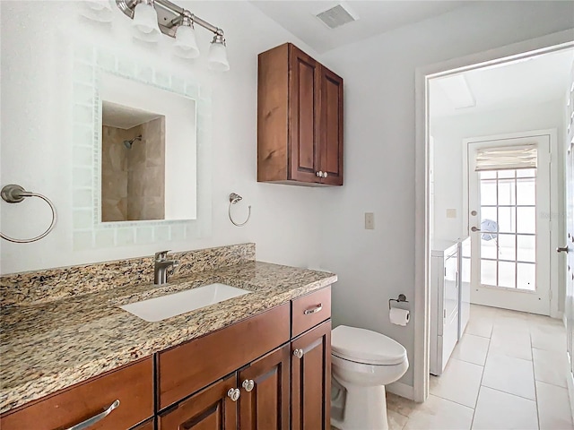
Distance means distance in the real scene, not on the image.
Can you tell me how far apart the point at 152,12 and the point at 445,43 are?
167cm

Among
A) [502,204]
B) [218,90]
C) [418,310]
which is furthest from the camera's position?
[502,204]

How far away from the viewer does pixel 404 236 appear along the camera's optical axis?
2076 millimetres

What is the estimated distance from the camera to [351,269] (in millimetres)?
2318

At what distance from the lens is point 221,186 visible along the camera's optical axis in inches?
67.7

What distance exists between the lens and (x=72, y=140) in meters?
1.16

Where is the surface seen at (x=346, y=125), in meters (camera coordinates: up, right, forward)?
(0.66, 0.44, 2.32)

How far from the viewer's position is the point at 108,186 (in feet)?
4.18

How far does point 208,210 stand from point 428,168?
1.39m

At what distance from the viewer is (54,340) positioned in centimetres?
74

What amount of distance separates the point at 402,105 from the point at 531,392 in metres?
2.08

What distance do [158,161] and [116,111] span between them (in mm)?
259

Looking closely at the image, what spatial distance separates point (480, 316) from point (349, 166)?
2618 mm

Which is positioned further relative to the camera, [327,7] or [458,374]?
[458,374]

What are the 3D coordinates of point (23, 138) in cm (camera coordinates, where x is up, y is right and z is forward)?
(25, -87, 104)

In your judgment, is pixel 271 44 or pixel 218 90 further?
pixel 271 44

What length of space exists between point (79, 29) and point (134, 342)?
45.7 inches

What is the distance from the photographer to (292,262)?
2.22m

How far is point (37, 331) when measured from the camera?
81 cm

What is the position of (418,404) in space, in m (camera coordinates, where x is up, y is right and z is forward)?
(-1.19, 0.82, 1.98)

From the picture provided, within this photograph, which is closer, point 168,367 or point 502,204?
point 168,367

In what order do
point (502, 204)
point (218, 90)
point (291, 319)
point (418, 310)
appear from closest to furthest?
point (291, 319) < point (218, 90) < point (418, 310) < point (502, 204)

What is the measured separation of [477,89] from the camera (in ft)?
10.5
